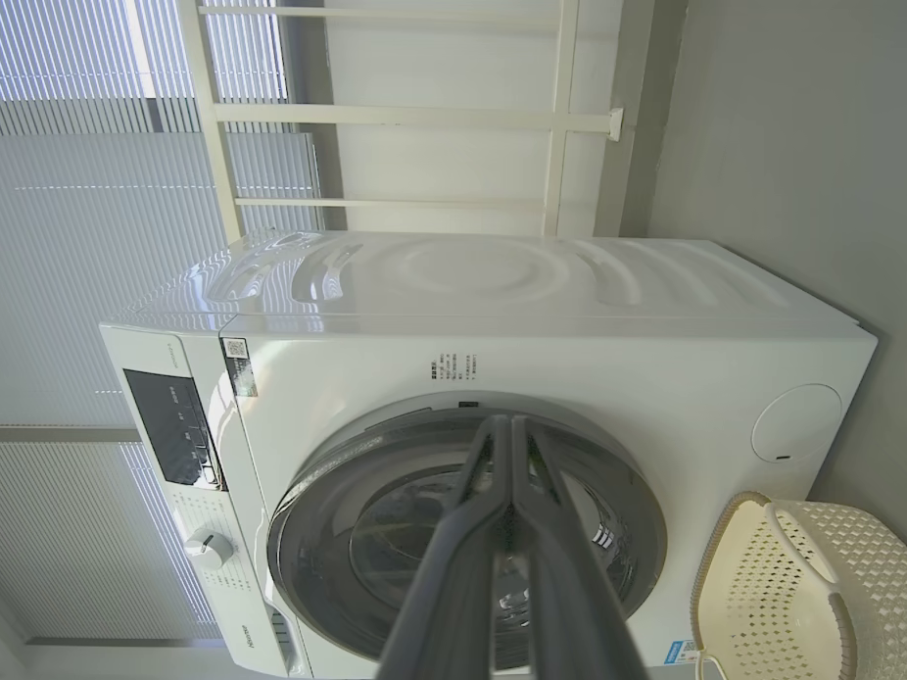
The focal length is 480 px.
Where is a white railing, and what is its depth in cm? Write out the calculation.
Pixel: (555, 121)
Edges: (200, 121), (622, 115)
Size in pixels = √((622 - 200)² + (121 - 115)²) = 422 px
True size ≈ 93.0 cm
Distance = focal length · true size / size in pixels = 480 · 93.0 / 422 = 105.8 cm
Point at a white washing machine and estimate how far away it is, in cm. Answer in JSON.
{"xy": [320, 364], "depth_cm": 46.6}
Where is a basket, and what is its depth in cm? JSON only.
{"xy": [807, 618], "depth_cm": 61.8}
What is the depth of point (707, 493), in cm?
57.4
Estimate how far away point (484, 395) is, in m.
0.49
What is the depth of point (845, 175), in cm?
55.8
